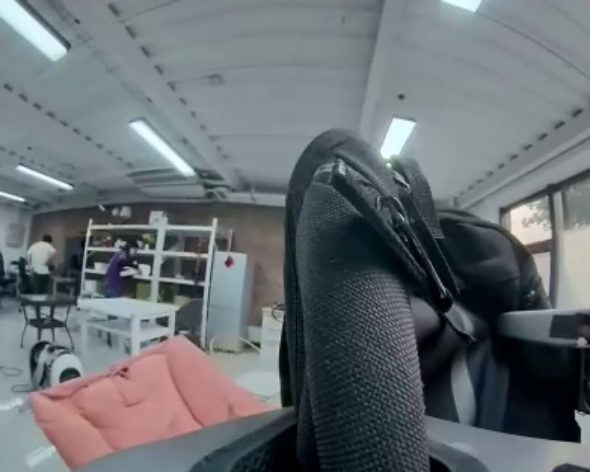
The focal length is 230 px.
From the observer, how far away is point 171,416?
1.719 feet

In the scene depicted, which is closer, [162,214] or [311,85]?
[311,85]

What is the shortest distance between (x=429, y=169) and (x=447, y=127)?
896mm

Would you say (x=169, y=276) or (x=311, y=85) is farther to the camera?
(x=169, y=276)

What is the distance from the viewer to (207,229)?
3610 mm

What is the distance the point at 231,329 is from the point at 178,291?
4.266ft

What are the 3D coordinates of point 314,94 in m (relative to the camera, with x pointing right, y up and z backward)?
(0.153, 1.371, -2.136)

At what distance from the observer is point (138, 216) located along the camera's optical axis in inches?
183.49

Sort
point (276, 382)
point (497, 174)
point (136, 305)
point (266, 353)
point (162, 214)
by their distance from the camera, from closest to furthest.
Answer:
point (276, 382)
point (136, 305)
point (497, 174)
point (266, 353)
point (162, 214)

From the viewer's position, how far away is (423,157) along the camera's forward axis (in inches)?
106.35

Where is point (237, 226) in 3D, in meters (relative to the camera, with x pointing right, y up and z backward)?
(-1.052, 0.182, -4.293)

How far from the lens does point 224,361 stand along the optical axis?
2783 mm

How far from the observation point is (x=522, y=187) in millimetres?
2133

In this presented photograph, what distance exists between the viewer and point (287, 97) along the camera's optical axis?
2.230 m

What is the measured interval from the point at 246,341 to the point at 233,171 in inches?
112.44

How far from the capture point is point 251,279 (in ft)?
12.463

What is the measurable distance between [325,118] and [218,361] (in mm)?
3256
